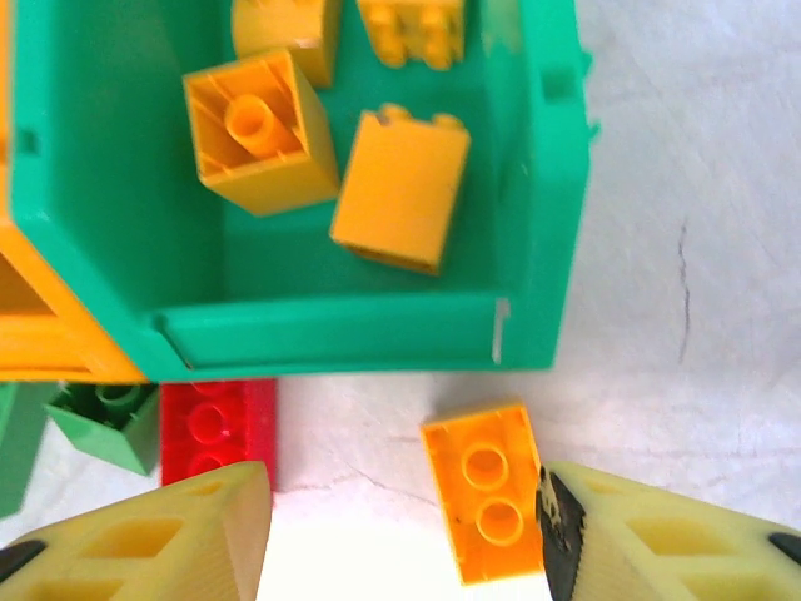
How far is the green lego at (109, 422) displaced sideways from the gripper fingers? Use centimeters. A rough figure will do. That's 10cm left.
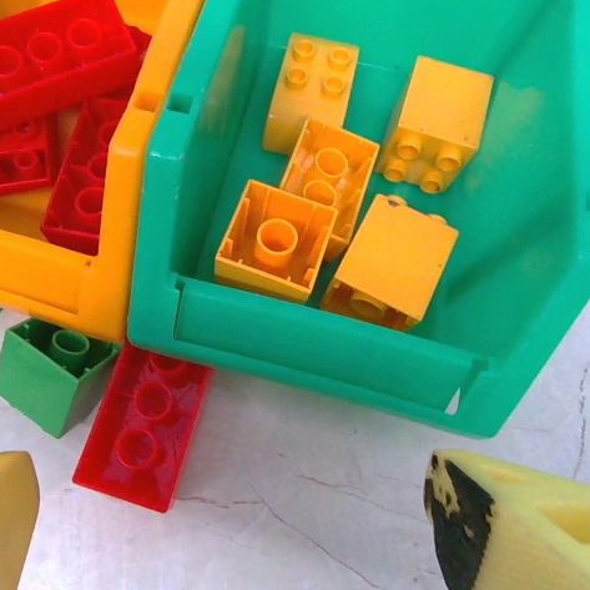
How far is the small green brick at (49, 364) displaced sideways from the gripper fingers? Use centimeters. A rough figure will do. That's 6cm left.
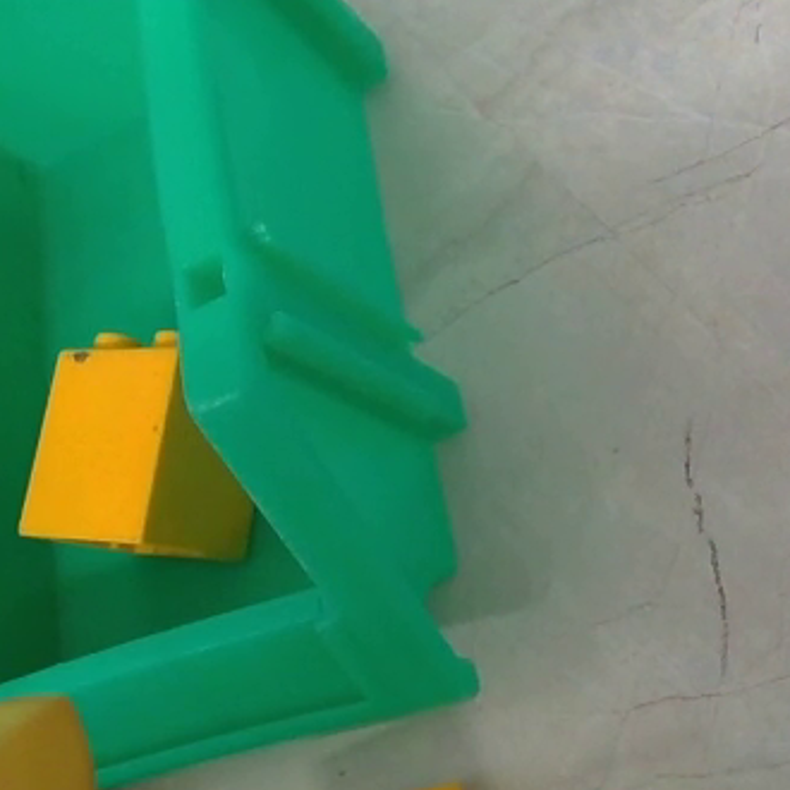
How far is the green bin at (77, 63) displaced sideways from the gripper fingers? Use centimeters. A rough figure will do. That's 11cm left.
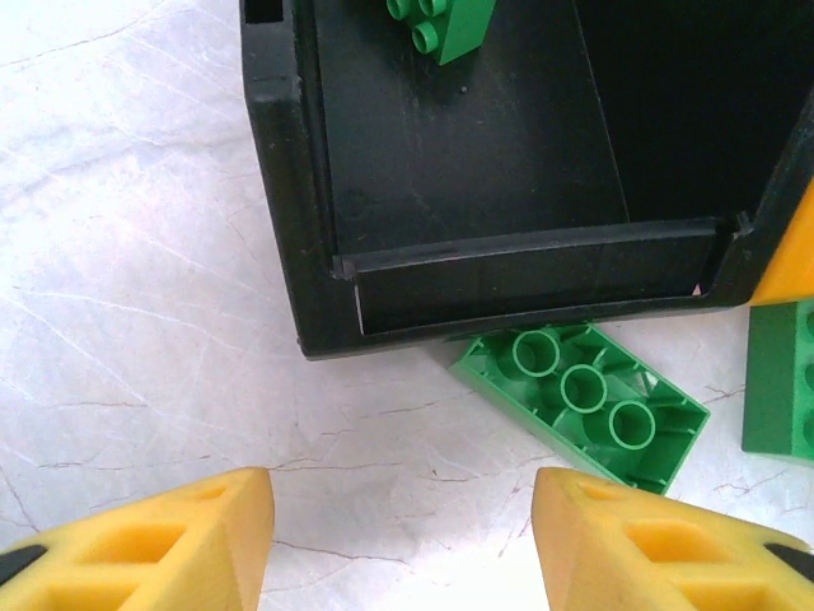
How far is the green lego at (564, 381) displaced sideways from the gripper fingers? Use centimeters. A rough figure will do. That's 4cm right.
